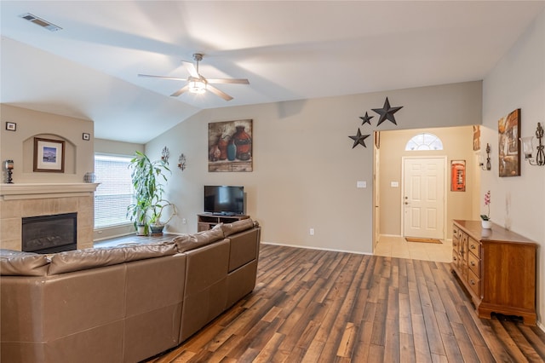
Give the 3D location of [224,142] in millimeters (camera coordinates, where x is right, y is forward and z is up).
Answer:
(-1128, 6535, 909)

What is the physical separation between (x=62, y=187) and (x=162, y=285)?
4286 mm

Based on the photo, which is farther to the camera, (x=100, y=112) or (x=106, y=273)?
(x=100, y=112)

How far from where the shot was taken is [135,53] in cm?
374

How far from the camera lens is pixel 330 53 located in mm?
3652

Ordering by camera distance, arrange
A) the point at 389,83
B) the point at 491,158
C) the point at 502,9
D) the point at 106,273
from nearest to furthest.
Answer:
1. the point at 106,273
2. the point at 502,9
3. the point at 491,158
4. the point at 389,83

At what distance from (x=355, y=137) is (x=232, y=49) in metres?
2.85

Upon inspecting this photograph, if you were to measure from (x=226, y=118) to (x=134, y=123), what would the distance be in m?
2.08

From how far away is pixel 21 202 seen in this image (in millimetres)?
4520

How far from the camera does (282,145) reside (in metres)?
5.97

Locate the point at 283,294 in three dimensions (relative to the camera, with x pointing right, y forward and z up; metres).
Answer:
(0.14, 3.39, -1.37)

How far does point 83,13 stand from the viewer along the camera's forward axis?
2844 millimetres

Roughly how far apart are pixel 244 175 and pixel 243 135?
0.91m

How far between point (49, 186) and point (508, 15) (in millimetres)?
6802

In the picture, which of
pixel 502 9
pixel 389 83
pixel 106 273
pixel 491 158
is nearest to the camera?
pixel 106 273

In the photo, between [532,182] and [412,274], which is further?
[412,274]

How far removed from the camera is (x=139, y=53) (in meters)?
3.73

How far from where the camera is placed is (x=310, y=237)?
5707 mm

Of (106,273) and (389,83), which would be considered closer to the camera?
(106,273)

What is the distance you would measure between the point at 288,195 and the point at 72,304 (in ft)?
14.9

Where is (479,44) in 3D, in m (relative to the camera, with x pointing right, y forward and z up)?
(2.52, 3.40, 1.67)

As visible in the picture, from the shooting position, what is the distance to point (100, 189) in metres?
6.59

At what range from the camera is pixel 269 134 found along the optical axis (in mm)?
6094
